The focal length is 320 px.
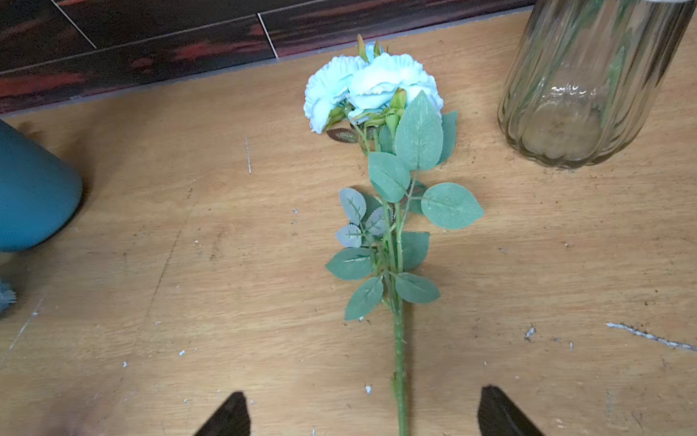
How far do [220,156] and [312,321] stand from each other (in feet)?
0.659

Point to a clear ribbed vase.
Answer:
[586,90]

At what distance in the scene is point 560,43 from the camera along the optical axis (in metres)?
0.198

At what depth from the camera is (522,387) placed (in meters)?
0.184

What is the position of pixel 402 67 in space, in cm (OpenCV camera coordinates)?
(4.2, -10.6, 24.4)

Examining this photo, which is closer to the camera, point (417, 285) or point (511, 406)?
point (511, 406)

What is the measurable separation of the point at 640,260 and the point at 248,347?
0.274 meters

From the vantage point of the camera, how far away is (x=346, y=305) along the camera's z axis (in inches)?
8.82

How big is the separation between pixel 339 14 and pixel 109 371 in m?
0.405

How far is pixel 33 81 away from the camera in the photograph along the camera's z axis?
477 millimetres

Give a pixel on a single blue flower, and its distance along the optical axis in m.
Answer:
(375, 84), 0.247 m

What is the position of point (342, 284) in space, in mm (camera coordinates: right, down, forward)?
(-4, 48, 242)

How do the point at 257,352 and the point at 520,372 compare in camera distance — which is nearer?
the point at 520,372

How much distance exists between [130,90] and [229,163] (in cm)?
23.5

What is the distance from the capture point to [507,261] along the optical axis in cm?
22.4

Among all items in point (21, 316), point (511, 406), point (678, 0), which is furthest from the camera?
point (21, 316)

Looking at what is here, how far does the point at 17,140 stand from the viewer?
0.294 metres

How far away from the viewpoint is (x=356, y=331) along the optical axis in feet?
0.727

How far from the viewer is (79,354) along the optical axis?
0.257m
